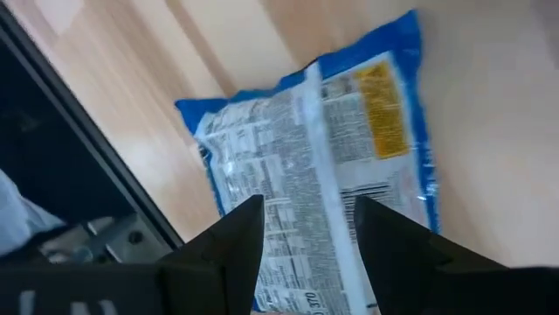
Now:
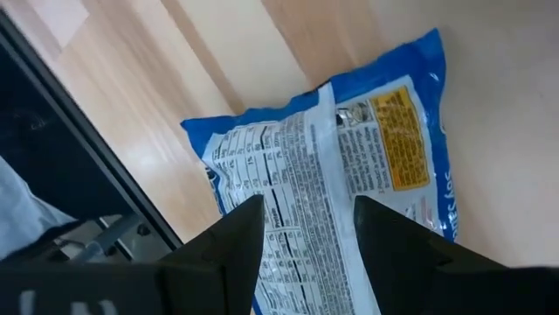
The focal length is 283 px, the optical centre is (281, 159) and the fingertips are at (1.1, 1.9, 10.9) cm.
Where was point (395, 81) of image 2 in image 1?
[376, 57]
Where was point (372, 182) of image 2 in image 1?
[357, 152]
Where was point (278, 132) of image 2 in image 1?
[267, 106]
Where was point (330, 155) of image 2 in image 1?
[316, 126]
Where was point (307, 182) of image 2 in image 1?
[295, 152]
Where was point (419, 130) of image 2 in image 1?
[399, 101]
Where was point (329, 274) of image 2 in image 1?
[318, 245]
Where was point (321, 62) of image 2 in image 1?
[308, 45]
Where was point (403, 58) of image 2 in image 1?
[384, 36]
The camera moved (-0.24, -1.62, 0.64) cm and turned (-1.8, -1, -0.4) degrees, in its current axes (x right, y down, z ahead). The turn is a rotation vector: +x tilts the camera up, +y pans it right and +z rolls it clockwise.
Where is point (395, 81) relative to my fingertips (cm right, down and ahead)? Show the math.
Same point in image 1: (376, 57)
Lens distortion: small
Without the rotation = (376, 57) rotated by (1.8, 1, 0.4) degrees = (383, 47)
Shift in y = 47 - 81 = -34 px
Pixels from centre = 47 - 159 = -112 px
Depth = (focal length · move down - pixels from centre · move ahead) / shift = (283 · (-1.62) - (-112) · 0.64) / (-34) = (-458.46 - (-71.68)) / (-34) = -386.78 / (-34) = 11.4 cm
Right of the camera = (x - centre x) · depth / focal length = (395 - 281) · 11.4 / 283 = 4.6 cm
Down from the camera = (y - centre y) · depth / focal length = (81 - 159) · 11.4 / 283 = -3.1 cm
From the fingertips = (right, down, depth) - fingertips = (4.6, -3.1, 11.4) - (1.1, 1.9, 10.9) = (3.5, -5.0, 0.5) cm
Between the fingers? no
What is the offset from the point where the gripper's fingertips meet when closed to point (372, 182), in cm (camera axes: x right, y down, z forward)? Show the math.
Same point in image 1: (357, 152)
Lens distortion: small
Without the rotation = (357, 152) rotated by (1.8, 1, 0.4) degrees = (362, 144)
Shift in y = 144 - 182 = -38 px
Pixels from centre = 144 - 159 = -15 px
Depth = (focal length · move down - pixels from centre · move ahead) / shift = (283 · (-1.62) - (-15) · 0.64) / (-38) = (-458.46 - (-9.6)) / (-38) = -448.86 / (-38) = 11.8 cm
Right of the camera = (x - centre x) · depth / focal length = (372 - 281) · 11.8 / 283 = 3.8 cm
Down from the camera = (y - centre y) · depth / focal length = (182 - 159) · 11.8 / 283 = 1.0 cm
From the fingertips = (right, down, depth) - fingertips = (3.8, 1.0, 11.8) - (1.1, 1.9, 10.9) = (2.7, -0.9, 0.9) cm
Between the fingers? maybe
